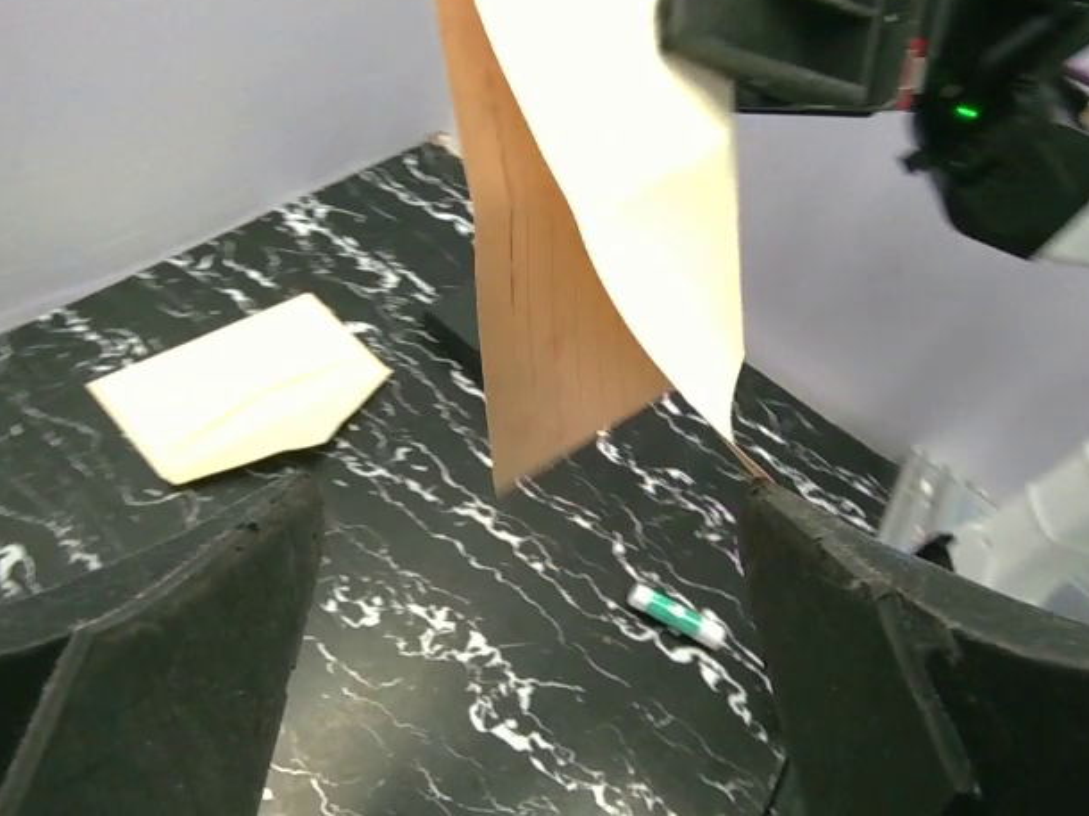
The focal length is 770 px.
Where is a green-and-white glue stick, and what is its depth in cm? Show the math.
Location: (688, 620)
Opposite edges: (629, 592), (725, 640)
Size in the image = √((725 - 629)² + (640 - 592)²) = 107 px
Real size ≈ 9.0 cm
Distance = focal length × real size / size in the image = 770 × 9.0 / 107 = 64.8 cm
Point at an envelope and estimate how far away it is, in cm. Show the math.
Location: (250, 395)
Opposite edges: (132, 443), (366, 346)
Size in the image = √((366 - 132)² + (443 - 346)²) = 253 px
Real size ≈ 22.1 cm
Distance = focal length × real size / size in the image = 770 × 22.1 / 253 = 67.3 cm
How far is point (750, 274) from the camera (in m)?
0.89
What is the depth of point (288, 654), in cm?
13.0
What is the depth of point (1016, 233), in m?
0.33
